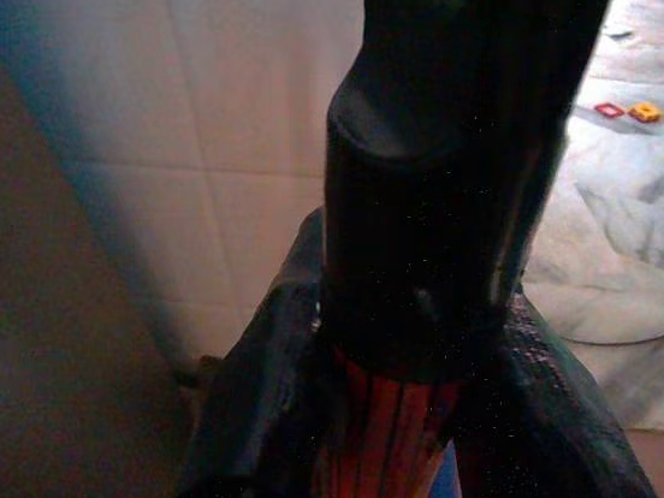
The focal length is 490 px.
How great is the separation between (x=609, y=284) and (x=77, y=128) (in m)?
0.940

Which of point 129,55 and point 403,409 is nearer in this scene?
point 403,409

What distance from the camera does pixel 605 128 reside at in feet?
4.161

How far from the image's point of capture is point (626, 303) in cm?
91.0

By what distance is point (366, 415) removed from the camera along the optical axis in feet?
0.221

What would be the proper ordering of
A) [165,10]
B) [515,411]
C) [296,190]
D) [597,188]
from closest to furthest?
[515,411], [165,10], [296,190], [597,188]

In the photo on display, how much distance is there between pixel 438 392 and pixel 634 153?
4.551 ft

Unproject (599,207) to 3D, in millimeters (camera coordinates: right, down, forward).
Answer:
(607, -94, 1070)

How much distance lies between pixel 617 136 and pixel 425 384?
1.430 meters

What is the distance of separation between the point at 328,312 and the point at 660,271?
1114 millimetres

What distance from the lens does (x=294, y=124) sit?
1.400ft

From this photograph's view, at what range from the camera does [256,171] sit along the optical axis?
0.468m

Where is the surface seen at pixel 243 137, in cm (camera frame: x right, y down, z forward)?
(-8.0, -10.1, 44.1)

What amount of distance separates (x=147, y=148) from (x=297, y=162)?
141 mm

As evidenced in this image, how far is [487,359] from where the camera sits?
0.063 meters

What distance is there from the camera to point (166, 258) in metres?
0.568

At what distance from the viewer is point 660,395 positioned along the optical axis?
80.6cm

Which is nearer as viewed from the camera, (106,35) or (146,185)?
(106,35)

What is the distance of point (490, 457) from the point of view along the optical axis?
61 mm

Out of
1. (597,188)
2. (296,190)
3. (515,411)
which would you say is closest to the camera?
(515,411)

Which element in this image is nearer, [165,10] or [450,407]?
[450,407]

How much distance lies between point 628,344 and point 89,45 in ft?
3.066

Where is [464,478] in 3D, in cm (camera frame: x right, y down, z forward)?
(1.8, 3.1, 6.6)
